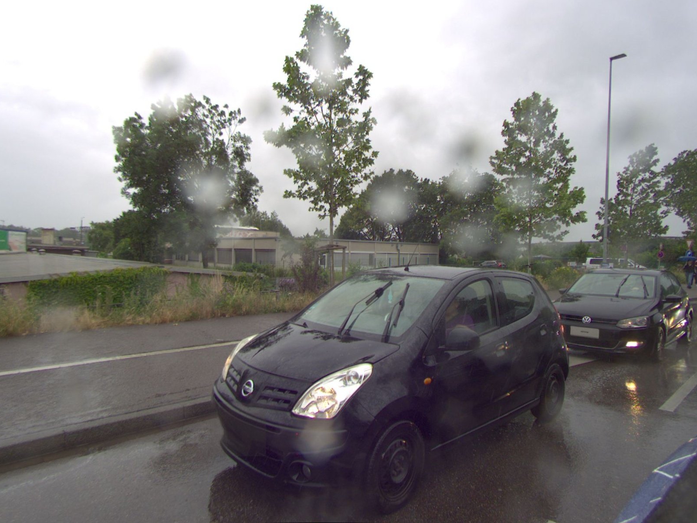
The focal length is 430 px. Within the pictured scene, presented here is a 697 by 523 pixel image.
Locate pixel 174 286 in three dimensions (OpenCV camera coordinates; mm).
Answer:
(-8148, 1145, 19700)

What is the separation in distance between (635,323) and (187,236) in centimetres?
2933

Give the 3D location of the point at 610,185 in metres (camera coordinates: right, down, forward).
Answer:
(14.24, -3.98, 24.56)

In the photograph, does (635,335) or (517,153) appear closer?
(635,335)

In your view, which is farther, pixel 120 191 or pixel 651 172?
pixel 120 191

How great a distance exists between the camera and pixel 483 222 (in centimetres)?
7553

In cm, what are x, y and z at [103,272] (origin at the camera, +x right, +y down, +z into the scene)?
(-1020, 45, 1740)

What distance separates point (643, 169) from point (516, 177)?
12435 millimetres

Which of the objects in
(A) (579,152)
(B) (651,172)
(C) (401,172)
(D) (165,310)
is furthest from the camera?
(C) (401,172)

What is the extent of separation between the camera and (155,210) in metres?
31.6

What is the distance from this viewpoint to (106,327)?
7.13 metres

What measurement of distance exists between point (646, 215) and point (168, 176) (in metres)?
30.7

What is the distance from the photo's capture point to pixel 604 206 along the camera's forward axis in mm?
29373

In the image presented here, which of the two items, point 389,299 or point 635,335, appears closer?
point 389,299

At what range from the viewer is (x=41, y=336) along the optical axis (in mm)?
6314

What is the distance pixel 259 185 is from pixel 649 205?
28334 millimetres

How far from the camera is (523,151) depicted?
66.5 feet

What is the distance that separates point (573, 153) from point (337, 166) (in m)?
12.7

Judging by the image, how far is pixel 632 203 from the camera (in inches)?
1137

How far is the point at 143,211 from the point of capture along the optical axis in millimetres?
30312

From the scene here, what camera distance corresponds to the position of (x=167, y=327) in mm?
7409

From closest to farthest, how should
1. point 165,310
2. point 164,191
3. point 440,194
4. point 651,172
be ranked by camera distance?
point 165,310 < point 651,172 < point 164,191 < point 440,194

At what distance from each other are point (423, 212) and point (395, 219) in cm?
564
